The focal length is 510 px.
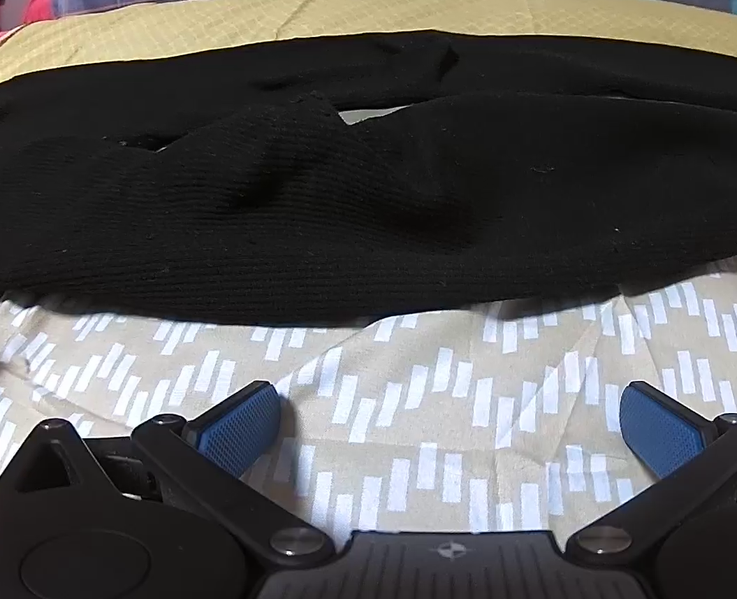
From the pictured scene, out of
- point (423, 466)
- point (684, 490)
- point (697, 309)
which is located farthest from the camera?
point (697, 309)

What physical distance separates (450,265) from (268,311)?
59 mm

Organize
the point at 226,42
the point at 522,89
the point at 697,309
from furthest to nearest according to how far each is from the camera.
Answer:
the point at 226,42 → the point at 522,89 → the point at 697,309

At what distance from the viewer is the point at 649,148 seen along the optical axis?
7.40 inches

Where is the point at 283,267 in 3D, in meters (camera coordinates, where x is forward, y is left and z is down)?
(0.164, 0.027, -0.010)

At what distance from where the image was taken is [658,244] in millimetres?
159

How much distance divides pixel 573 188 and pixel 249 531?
0.546 feet

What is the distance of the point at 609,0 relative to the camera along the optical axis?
42.1 cm

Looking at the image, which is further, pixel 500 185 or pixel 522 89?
pixel 522 89

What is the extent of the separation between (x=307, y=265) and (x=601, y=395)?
96 mm

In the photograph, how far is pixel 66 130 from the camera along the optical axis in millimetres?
318

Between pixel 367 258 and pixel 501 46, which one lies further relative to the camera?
pixel 501 46

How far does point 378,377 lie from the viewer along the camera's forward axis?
5.82 inches

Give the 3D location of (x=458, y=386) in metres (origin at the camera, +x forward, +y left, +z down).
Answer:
(0.143, -0.025, 0.024)

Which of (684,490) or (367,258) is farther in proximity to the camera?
(367,258)

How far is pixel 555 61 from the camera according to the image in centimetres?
30.1

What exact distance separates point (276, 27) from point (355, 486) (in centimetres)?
41.4

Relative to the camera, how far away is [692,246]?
16.0 centimetres

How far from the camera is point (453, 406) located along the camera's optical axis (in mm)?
139

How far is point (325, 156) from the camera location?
16.8cm

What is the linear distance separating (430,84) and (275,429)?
9.33 inches

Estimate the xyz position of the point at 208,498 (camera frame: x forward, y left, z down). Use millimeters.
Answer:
(71, 24, 29)

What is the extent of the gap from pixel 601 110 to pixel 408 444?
0.155 m
